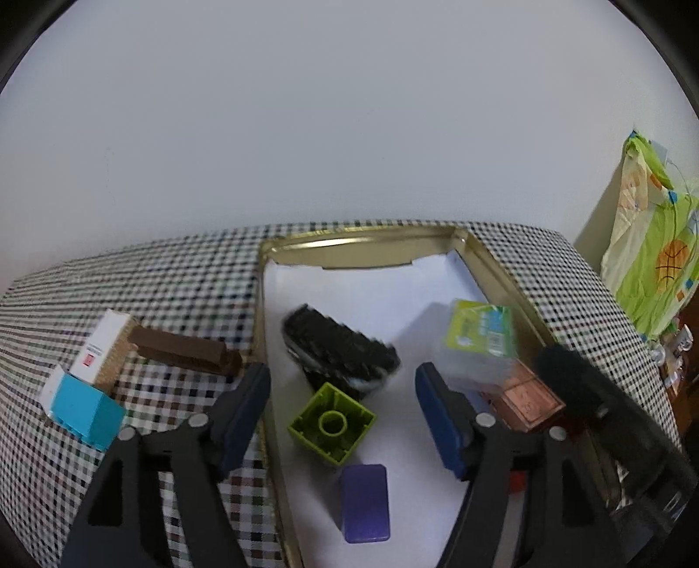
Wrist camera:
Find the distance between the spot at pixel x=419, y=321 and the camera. 203 mm
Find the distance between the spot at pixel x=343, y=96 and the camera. 218 mm
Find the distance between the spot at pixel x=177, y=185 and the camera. 263 mm
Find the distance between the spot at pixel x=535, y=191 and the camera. 307 mm
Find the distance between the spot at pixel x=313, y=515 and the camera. 109 mm
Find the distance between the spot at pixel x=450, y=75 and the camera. 197 mm
